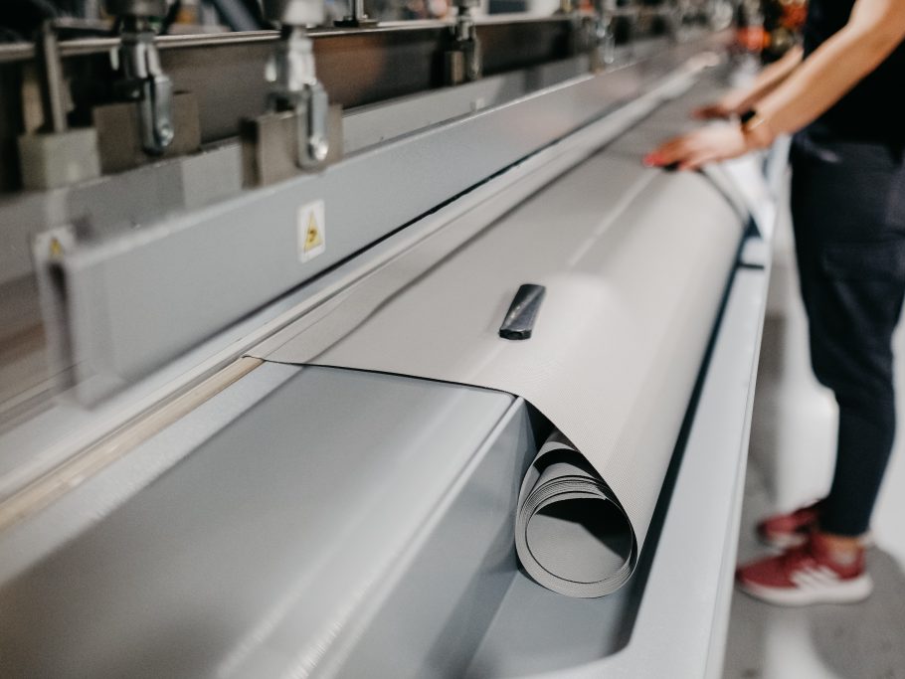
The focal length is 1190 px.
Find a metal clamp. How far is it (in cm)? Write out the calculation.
Position in the image: (300, 93)
Endpoints: (284, 26), (316, 166)
Size in the image = sqrt((316 - 284)^2 + (166 - 26)^2) = 144 px
Real size ≈ 17.1 cm
Depth = focal length * real size / size in the image = 1190 * 17.1 / 144 = 141.3 cm
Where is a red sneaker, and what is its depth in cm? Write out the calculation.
Position in the image: (806, 578)
Endpoints: (735, 577), (872, 580)
Size in the image = sqrt((872 - 735)^2 + (580 - 577)^2) = 137 px
Real size ≈ 30.6 cm
Depth = focal length * real size / size in the image = 1190 * 30.6 / 137 = 265.8 cm
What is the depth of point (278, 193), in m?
1.397
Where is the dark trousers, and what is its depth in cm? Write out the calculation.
Position in the image: (858, 291)
Endpoints: (849, 533), (864, 144)
Size in the image = sqrt((864 - 849)^2 + (533 - 144)^2) = 389 px
Real size ≈ 80.1 cm
Depth = focal length * real size / size in the image = 1190 * 80.1 / 389 = 245.0 cm
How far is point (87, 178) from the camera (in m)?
1.344
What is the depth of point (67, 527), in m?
1.342
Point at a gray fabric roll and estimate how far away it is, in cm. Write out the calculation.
Position in the image: (575, 348)
Endpoints: (534, 577), (587, 161)
Size in the image = sqrt((587 - 534)^2 + (577 - 161)^2) = 419 px
Real size ≈ 63.1 cm
Depth = focal length * real size / size in the image = 1190 * 63.1 / 419 = 179.2 cm
